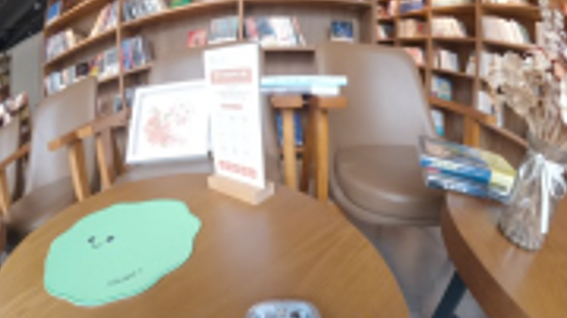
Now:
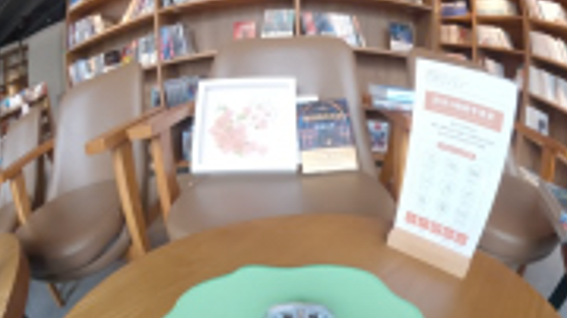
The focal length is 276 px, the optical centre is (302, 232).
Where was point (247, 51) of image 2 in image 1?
[176, 60]
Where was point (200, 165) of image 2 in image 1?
[133, 156]
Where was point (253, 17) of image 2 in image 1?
[204, 25]
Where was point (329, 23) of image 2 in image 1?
[269, 26]
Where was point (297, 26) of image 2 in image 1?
[240, 32]
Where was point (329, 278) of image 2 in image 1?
[156, 206]
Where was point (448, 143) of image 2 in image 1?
[227, 101]
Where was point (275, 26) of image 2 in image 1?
[221, 33]
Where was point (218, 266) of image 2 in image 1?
[103, 206]
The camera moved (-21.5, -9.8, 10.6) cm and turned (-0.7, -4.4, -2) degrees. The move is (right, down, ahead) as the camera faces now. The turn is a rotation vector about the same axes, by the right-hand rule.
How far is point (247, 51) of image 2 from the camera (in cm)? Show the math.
In image 1: (176, 60)
Lens distortion: too large to triangulate
Estimated depth ≈ 74.0 cm
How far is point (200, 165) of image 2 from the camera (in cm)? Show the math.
In image 1: (133, 156)
Lens distortion: too large to triangulate
Estimated depth ≈ 73.0 cm
